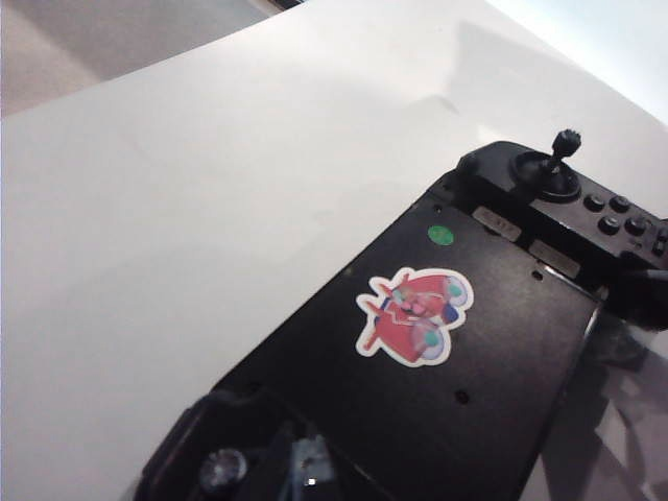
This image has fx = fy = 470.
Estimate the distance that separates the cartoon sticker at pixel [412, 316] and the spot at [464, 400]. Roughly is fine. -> around 3 cm
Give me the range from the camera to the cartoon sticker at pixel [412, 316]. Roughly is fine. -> around 15 cm
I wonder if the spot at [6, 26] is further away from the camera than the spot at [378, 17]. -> yes
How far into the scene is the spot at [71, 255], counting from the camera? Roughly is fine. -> around 16 cm
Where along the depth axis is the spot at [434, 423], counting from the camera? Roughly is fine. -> around 13 cm
